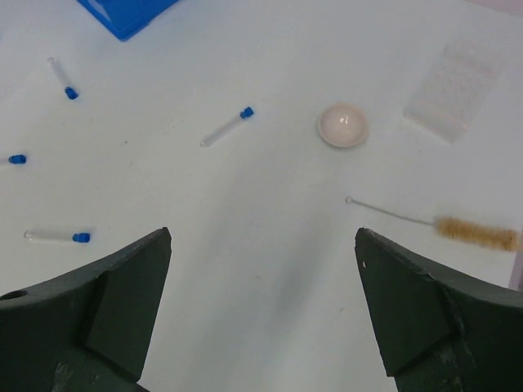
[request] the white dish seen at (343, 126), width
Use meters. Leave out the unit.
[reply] 0.068
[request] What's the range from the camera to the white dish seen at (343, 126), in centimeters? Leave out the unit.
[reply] 43.9
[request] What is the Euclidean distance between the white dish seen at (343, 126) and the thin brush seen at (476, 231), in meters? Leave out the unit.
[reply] 0.210
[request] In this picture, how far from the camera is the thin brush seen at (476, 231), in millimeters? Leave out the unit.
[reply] 381
